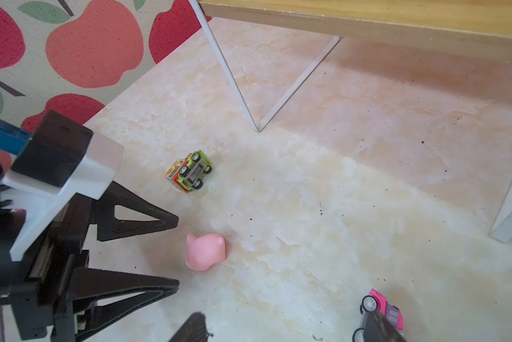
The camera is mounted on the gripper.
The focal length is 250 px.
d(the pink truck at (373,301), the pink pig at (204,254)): 17cm
